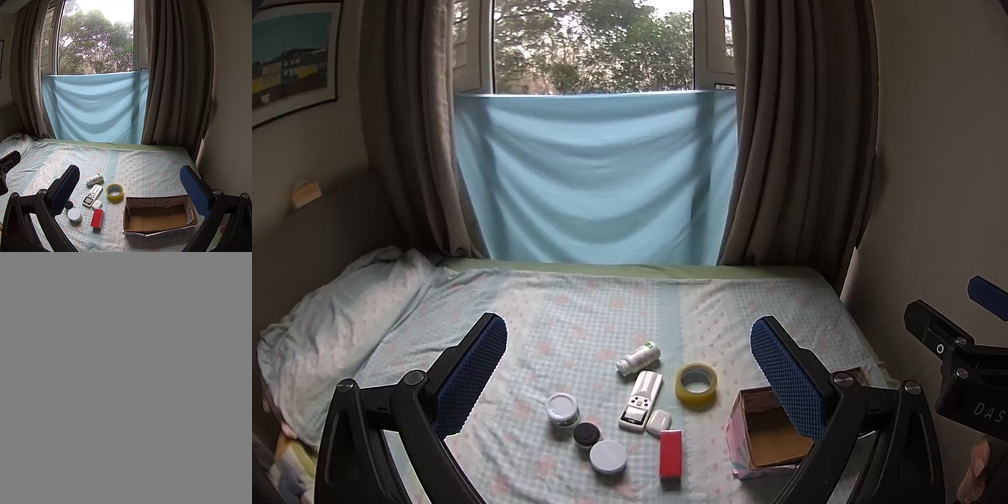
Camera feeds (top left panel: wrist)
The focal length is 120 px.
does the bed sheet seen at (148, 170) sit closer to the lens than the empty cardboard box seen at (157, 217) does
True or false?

False

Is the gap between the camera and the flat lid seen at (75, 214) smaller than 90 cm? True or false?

True

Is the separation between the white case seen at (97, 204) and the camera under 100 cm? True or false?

True

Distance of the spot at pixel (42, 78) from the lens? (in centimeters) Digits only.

106.7

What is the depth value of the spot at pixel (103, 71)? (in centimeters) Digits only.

107.5

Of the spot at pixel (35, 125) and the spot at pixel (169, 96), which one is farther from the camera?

spot at pixel (35, 125)

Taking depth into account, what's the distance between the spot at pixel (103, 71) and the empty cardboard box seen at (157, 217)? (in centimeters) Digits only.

123.3

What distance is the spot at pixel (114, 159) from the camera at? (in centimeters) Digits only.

87.2

